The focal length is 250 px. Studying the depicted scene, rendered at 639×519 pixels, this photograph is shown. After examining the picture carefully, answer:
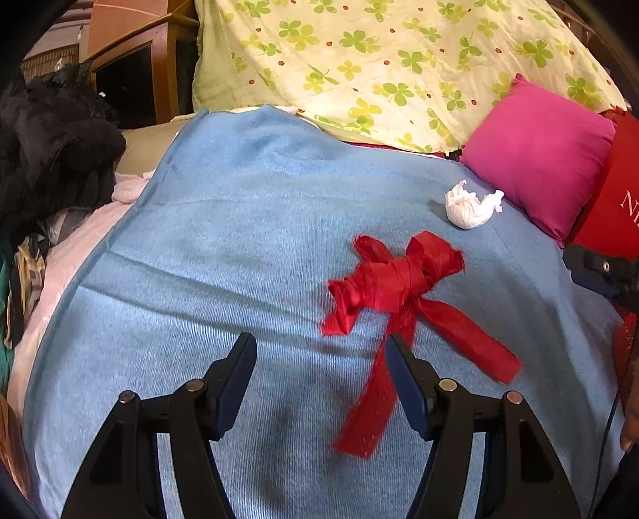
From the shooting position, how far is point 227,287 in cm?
18.6

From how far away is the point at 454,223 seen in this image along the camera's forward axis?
0.261 metres

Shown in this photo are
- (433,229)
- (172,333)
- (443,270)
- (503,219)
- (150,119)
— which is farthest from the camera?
(150,119)

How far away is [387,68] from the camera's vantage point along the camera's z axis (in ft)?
1.830

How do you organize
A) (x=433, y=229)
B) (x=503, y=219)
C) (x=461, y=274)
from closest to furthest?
(x=461, y=274) < (x=433, y=229) < (x=503, y=219)

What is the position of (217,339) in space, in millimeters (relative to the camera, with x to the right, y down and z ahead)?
(-69, 45, 153)

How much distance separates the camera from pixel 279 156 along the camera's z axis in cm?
37.8

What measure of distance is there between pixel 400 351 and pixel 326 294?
0.103 metres

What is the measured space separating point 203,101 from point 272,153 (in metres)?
0.567

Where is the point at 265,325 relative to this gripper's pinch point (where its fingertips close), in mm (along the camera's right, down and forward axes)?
(-37, 1, 37)

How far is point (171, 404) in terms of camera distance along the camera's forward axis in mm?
60

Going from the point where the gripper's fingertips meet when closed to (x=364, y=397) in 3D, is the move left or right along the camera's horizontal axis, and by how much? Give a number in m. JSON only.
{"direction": "right", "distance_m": 0.026}

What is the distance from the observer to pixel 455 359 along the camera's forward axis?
5.89 inches

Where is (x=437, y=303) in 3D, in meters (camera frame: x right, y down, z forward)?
(0.090, 0.022, 0.170)

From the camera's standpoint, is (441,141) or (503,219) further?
(441,141)

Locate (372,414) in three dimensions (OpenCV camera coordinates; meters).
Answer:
(0.029, 0.076, 0.115)

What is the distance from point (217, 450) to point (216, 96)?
3.025 feet

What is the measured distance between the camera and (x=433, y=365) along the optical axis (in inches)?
5.85

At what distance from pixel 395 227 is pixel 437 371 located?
16.1cm

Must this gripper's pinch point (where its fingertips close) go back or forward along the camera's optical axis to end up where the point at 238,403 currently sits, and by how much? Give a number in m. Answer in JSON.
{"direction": "back", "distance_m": 0.048}

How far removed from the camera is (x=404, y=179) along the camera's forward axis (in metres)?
0.362

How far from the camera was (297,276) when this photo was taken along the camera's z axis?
0.664ft

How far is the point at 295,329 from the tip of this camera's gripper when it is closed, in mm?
42

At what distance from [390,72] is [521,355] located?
0.832m

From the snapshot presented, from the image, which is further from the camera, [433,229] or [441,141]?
[441,141]

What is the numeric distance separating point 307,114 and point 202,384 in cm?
57.5

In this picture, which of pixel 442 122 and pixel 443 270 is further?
pixel 442 122
